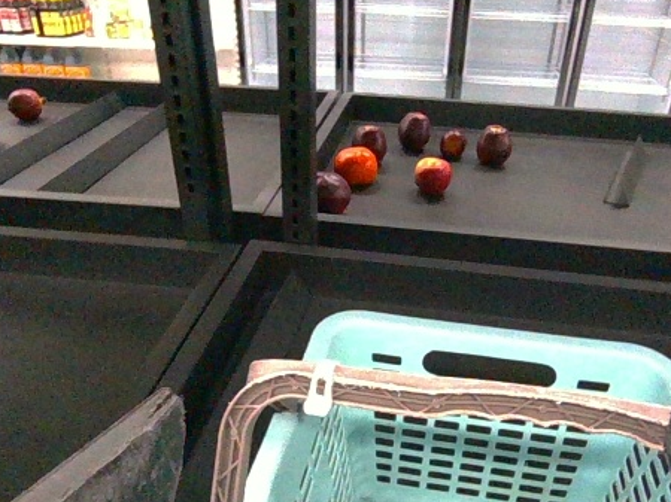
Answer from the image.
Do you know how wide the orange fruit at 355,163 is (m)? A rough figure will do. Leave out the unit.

0.1

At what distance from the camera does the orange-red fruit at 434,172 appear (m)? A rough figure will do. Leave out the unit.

1.2

